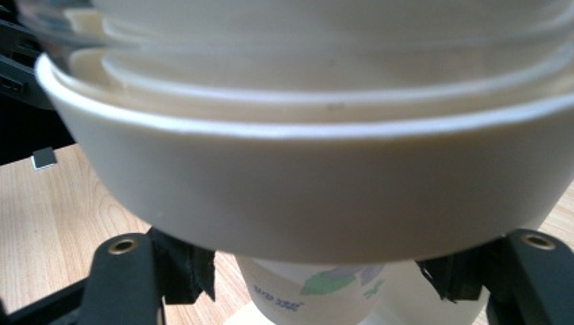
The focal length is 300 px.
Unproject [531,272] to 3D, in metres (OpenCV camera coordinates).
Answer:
(0.047, 0.021, 0.057)

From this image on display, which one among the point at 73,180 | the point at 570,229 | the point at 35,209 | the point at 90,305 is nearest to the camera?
the point at 90,305

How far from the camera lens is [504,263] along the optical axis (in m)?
0.064

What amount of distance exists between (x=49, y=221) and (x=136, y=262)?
294 millimetres

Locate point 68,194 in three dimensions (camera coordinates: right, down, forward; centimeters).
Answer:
(-23.2, 3.4, 31.0)

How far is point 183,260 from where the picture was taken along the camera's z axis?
0.071 meters

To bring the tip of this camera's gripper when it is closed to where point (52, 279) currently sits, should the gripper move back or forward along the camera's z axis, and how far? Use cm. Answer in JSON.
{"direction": "forward", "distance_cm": 11.4}

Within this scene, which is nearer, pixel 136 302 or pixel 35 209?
pixel 136 302

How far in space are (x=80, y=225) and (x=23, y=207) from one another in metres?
0.077

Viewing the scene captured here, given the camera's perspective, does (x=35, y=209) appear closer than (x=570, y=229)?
No

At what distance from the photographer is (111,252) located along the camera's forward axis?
6.4cm

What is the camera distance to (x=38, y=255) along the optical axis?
24.5 cm

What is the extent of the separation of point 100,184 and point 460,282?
1.153ft

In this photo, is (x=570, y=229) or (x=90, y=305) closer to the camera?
(x=90, y=305)

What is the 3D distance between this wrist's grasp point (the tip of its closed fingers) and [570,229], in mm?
284

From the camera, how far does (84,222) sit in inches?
10.84

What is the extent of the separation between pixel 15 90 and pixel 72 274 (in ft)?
0.465

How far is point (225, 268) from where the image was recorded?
0.758 ft

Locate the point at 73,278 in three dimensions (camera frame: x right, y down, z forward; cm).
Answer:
(-16.5, 9.0, 22.7)

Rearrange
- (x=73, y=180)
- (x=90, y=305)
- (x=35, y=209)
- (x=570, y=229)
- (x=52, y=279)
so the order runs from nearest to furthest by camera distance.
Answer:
(x=90, y=305), (x=52, y=279), (x=570, y=229), (x=35, y=209), (x=73, y=180)

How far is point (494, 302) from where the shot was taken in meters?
0.068

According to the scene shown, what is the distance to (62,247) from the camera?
25.2cm

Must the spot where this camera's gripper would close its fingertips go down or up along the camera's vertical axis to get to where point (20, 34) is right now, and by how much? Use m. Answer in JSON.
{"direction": "up", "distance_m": 0.113}

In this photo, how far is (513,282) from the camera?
5.9 centimetres

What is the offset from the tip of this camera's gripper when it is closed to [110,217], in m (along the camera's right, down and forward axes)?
(-0.178, 0.046, 0.169)
